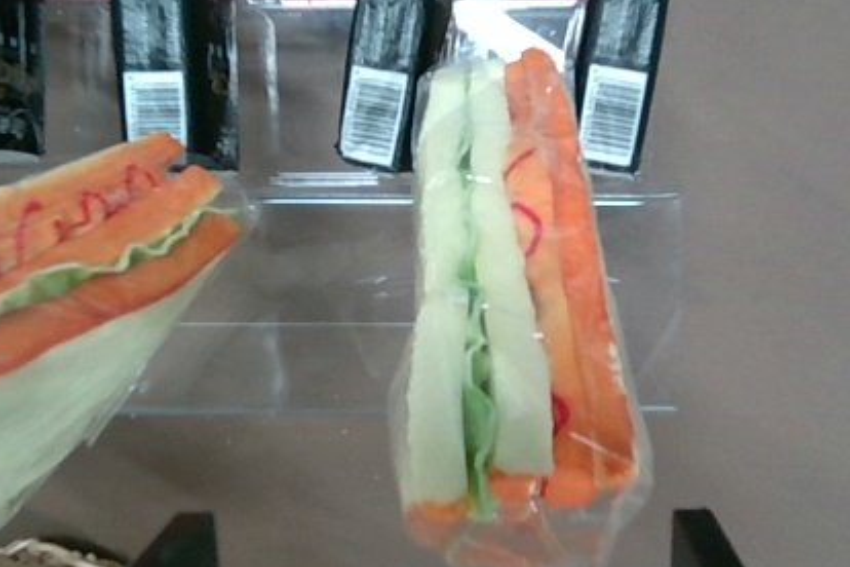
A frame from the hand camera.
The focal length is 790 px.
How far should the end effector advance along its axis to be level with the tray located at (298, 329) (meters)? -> 0.264 meters
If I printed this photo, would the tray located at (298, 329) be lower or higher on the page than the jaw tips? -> higher
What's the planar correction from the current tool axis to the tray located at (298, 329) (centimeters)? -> left: 10.0 centimeters and down: 2.4 centimeters
